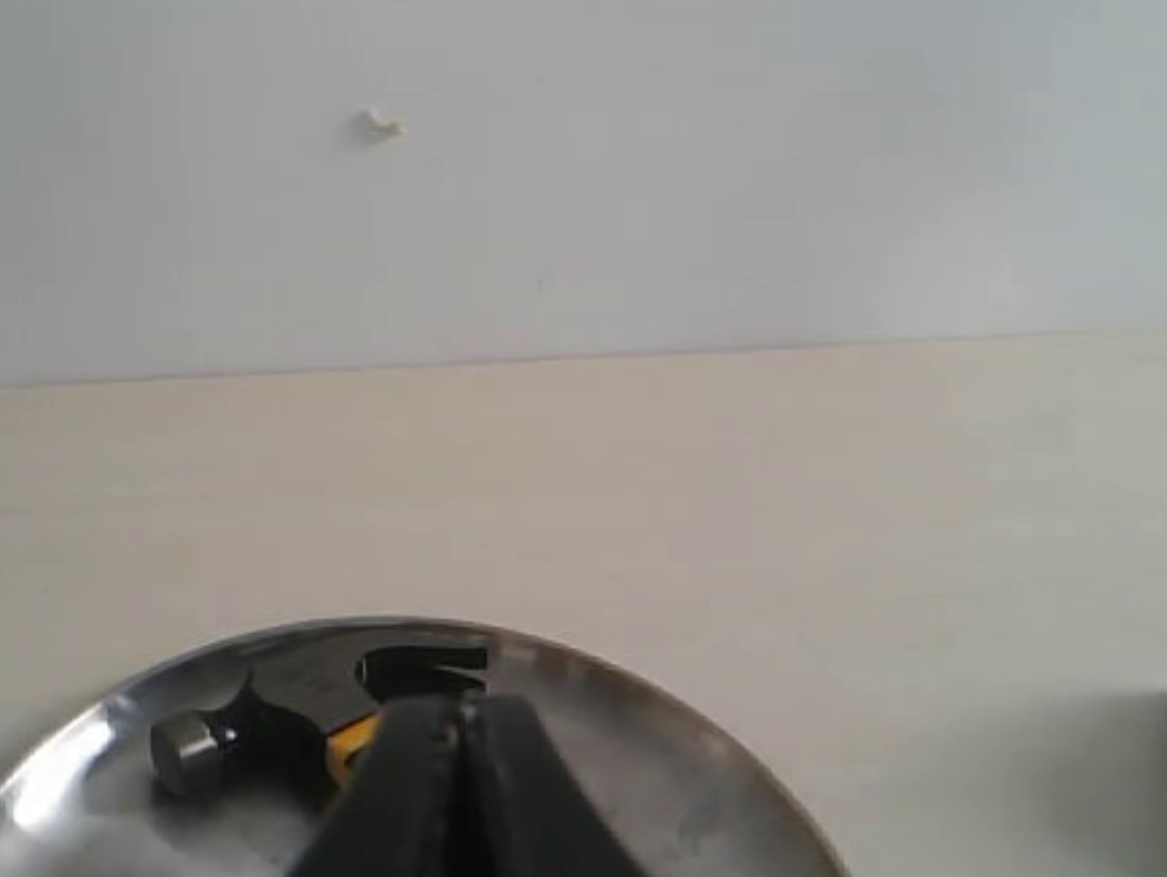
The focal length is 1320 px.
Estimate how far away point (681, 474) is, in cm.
60.5
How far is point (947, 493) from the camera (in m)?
0.61
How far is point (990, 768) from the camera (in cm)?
45.9
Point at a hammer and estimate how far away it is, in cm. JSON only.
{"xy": [305, 708], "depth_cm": 41.9}
